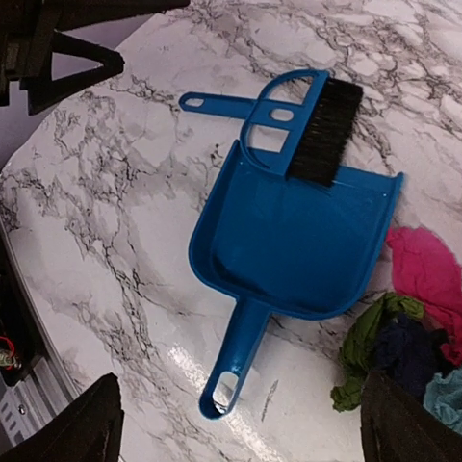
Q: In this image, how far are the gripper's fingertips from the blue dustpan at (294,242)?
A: about 13.6 centimetres
